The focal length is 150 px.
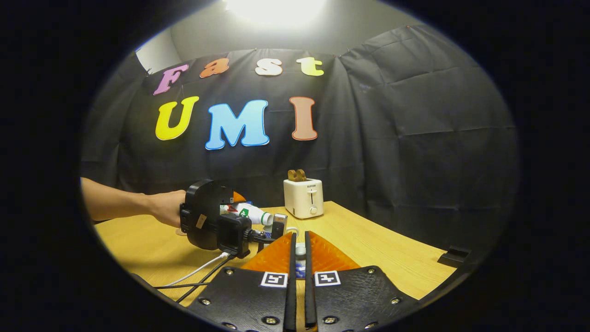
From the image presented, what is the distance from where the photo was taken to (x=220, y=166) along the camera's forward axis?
70.4cm

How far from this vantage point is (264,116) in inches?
30.20

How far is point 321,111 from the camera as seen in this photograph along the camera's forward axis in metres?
0.844

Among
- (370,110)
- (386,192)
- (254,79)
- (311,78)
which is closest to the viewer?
(386,192)

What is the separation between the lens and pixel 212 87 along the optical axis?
27.81 inches

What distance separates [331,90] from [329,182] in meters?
0.703

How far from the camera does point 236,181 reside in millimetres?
727

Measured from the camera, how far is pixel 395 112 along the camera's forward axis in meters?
0.538

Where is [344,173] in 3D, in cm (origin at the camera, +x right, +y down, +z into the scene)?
(26.8, 2.0, 78.8)

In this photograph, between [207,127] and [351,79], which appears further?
[351,79]

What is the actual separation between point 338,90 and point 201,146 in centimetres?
95.2

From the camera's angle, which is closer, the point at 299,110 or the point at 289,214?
the point at 289,214

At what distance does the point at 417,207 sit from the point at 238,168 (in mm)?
880

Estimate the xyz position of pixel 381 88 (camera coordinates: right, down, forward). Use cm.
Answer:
(47.4, -51.3, 59.5)

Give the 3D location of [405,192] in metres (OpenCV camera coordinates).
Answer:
(0.467, 0.107, 0.493)

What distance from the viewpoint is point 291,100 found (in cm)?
80.4

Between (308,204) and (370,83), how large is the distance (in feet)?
2.791

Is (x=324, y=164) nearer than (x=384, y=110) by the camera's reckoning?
No

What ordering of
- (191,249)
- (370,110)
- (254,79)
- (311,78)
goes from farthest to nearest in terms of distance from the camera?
(311,78) → (254,79) → (370,110) → (191,249)

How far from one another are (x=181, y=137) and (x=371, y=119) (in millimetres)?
1069

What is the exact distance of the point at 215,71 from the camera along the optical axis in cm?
71.4

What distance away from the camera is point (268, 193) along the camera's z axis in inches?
30.12

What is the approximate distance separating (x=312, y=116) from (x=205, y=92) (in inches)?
28.89
